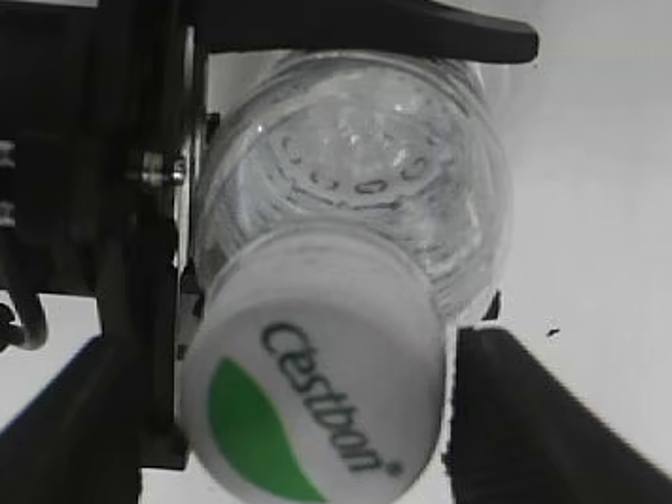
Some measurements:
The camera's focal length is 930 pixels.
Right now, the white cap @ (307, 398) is 1.7 cm from the gripper tips.
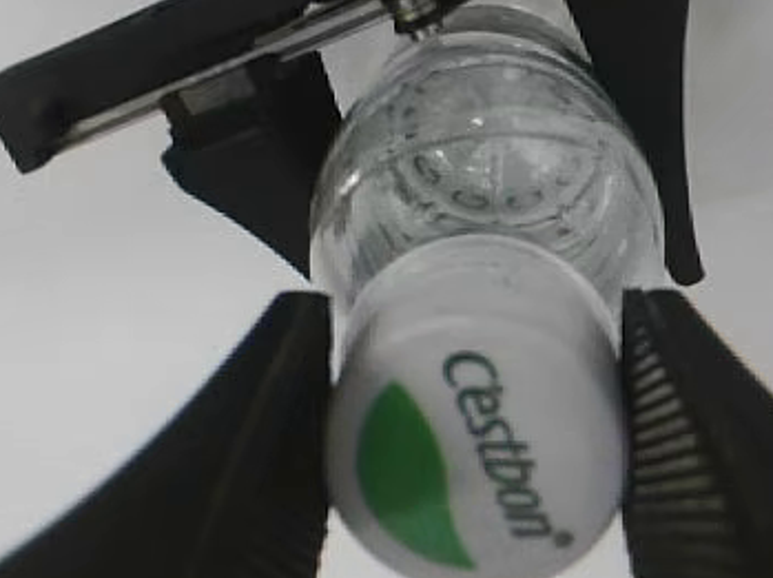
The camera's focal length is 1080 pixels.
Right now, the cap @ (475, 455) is 1.6 cm from the gripper tips.
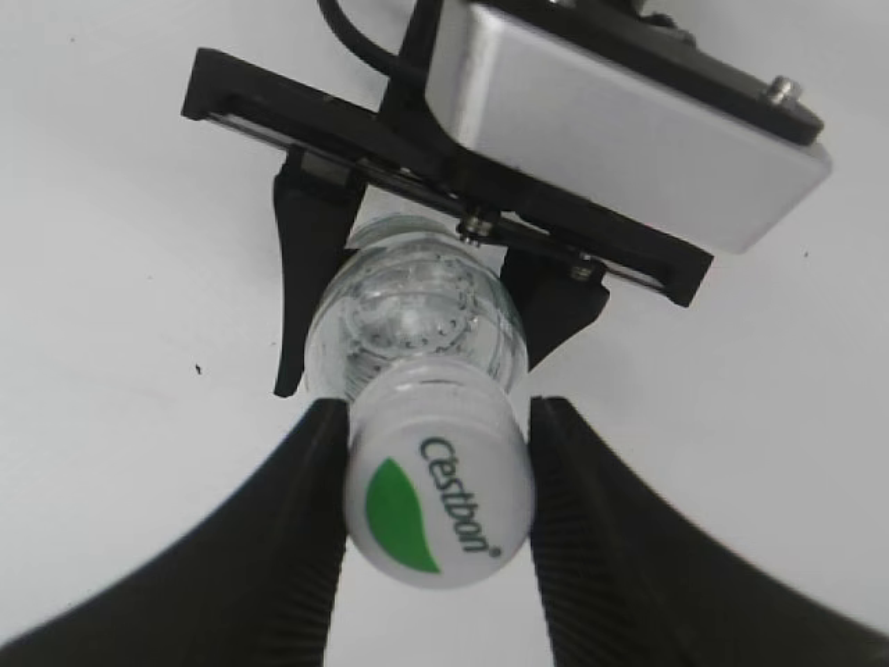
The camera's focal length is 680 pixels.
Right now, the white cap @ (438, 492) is 1.5 cm from the gripper tips.
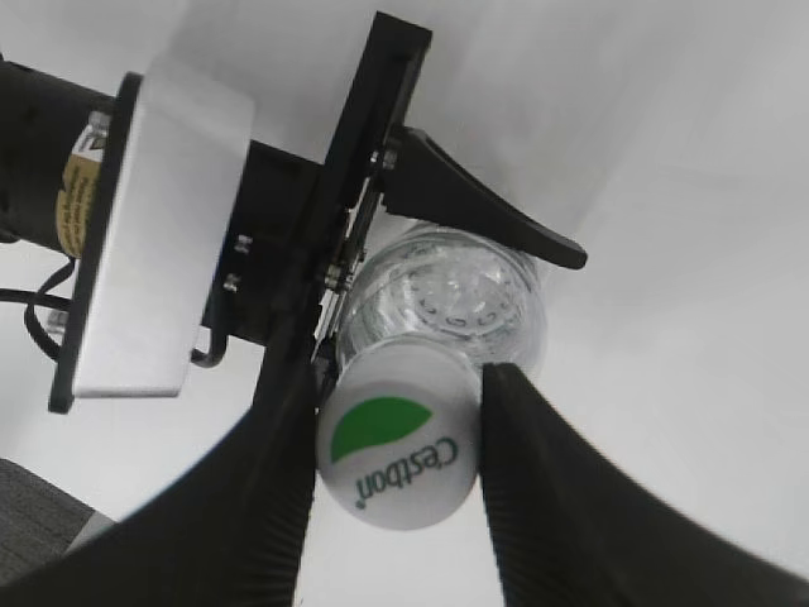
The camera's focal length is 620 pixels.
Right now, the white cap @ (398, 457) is 1.5 cm from the gripper tips.
